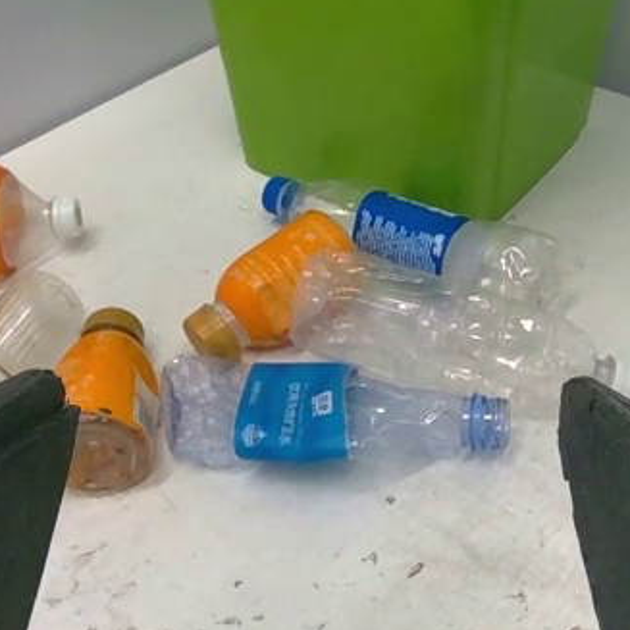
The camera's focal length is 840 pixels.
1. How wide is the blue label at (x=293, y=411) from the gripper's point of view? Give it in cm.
About 6.1 centimetres across.
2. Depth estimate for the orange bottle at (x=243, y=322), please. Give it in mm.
Approximately 528 millimetres.
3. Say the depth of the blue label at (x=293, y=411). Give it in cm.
It's 47.1 centimetres away.
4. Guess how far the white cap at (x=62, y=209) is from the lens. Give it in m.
Close to 0.623 metres.
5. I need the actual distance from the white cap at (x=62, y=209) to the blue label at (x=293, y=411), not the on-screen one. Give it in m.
Estimated: 0.270 metres.
